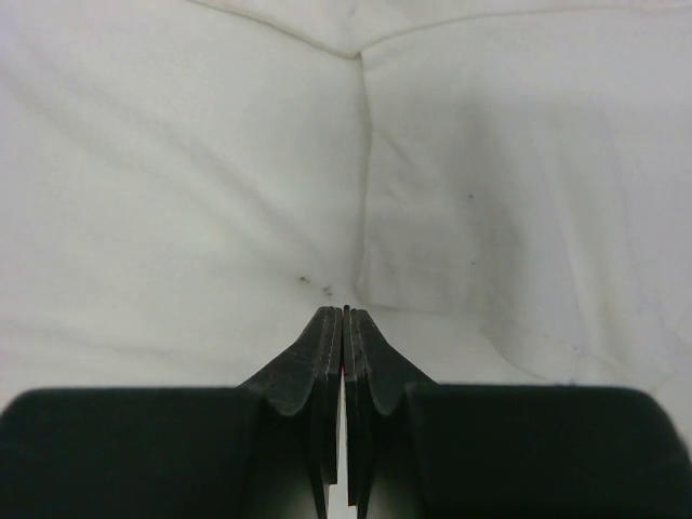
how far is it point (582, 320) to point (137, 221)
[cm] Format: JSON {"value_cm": 20.8}
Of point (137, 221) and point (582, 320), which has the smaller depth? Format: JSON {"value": "point (137, 221)"}
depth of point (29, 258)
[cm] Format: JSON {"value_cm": 17.4}
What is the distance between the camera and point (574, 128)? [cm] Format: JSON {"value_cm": 17.7}
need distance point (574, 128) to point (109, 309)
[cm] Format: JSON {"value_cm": 21.3}
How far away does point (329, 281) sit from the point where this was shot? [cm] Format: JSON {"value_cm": 18.8}
